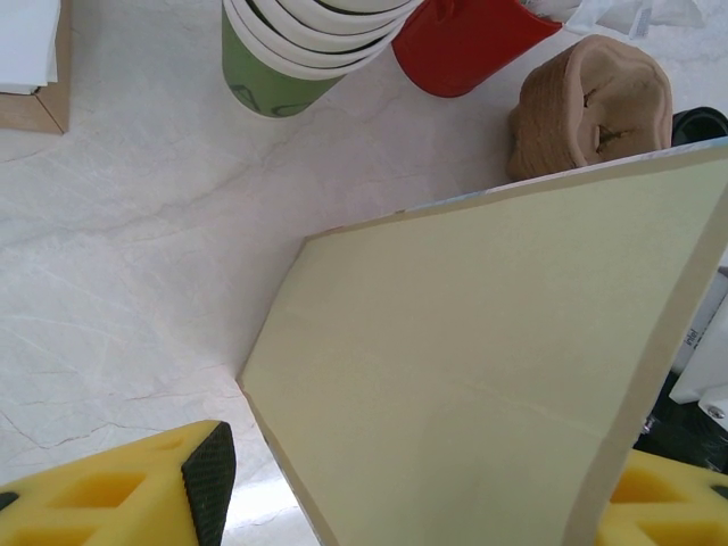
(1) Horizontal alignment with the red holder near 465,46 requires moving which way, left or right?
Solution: Right
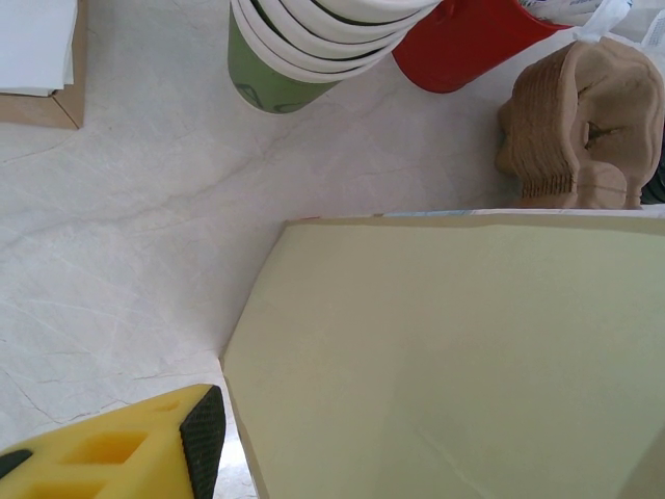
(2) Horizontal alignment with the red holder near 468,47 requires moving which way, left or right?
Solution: Right
